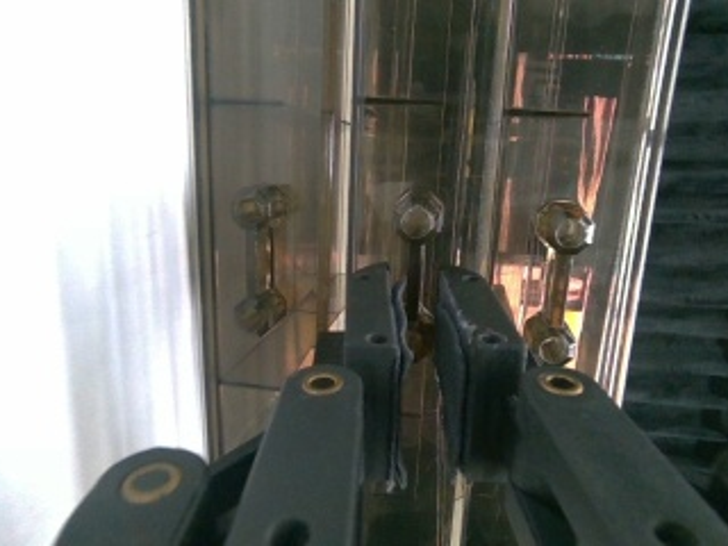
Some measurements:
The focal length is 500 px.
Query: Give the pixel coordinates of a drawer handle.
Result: <415, 267>
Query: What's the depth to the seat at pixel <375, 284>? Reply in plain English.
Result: I can't see the seat here.
